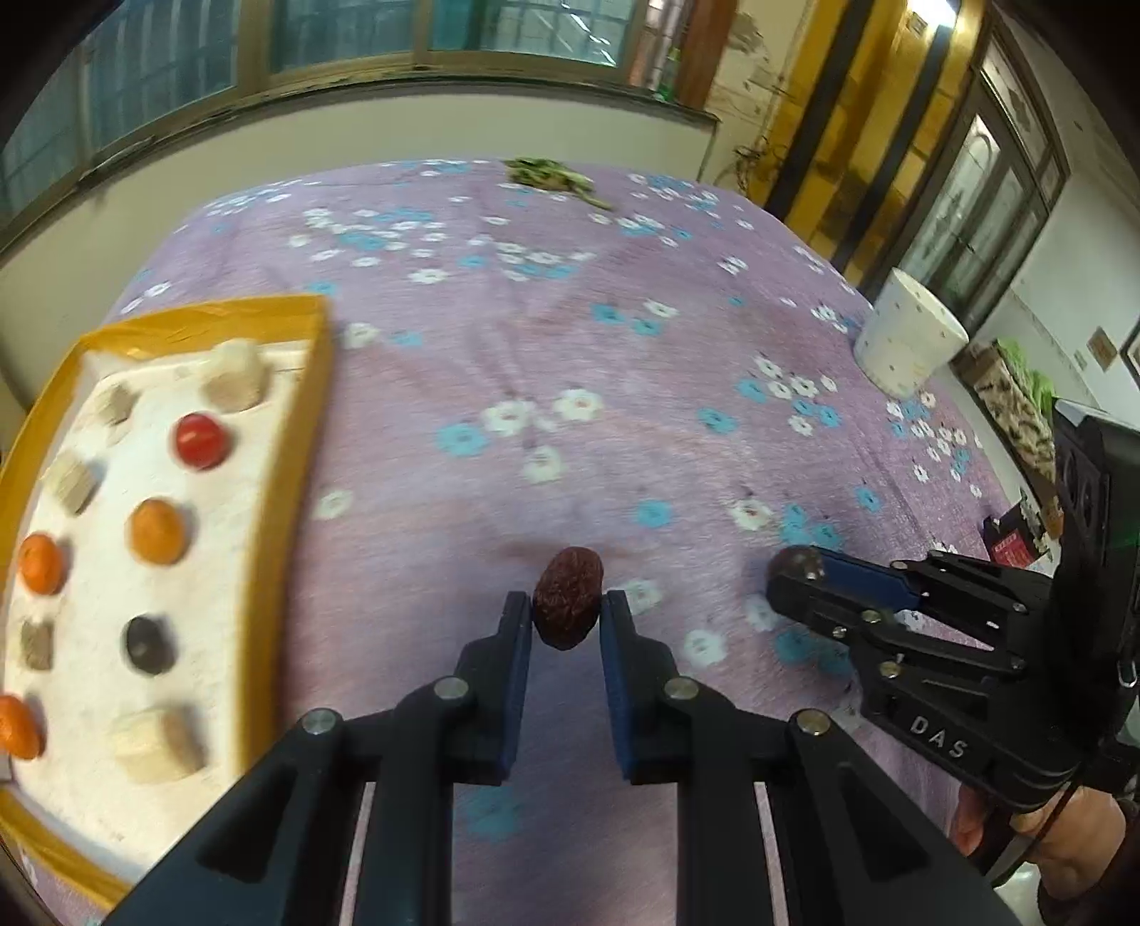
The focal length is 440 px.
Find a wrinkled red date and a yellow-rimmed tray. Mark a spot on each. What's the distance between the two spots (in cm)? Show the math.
Wrinkled red date: at (568, 592), depth ≈ 12.0 cm
Yellow-rimmed tray: at (251, 664), depth ≈ 11.1 cm
Difference across the image ≈ 11.0 cm
Depth difference = 12.0 - 11.1 = 0.9 cm
Distance = sqrt(difference across the image^2 + depth difference^2) = sqrt(11.0^2 + 0.9^2) = 11.0 cm
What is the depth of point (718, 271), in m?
0.39
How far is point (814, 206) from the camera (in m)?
1.00
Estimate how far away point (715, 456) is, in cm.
23.9
